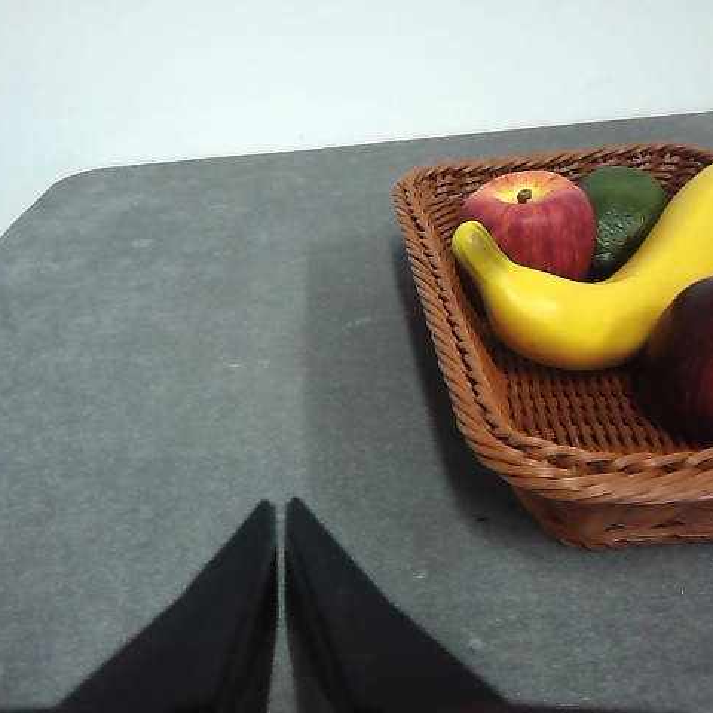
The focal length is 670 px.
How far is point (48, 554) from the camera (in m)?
0.275
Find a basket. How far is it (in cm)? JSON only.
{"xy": [605, 479], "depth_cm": 19.9}
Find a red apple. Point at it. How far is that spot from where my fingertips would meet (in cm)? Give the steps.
Where the fingertips would meet: pixel (287, 519), depth ≈ 12.3 cm
Red apple: pixel (535, 214), depth ≈ 32.5 cm
Forward = object depth - fingertip depth = 32.5 - 12.3 = 20.2 cm
Right of the fingertips ≈ 12.1 cm
Down from the fingertips ≈ -9.8 cm
Straight-line distance = √(forward² + right² + down²) = √(20.2² + 12.1² + (-9.8)²) = 25.5 cm
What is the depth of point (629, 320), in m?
0.297
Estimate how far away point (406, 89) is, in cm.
67.1
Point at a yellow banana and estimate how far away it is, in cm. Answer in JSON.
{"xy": [556, 320], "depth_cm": 29.2}
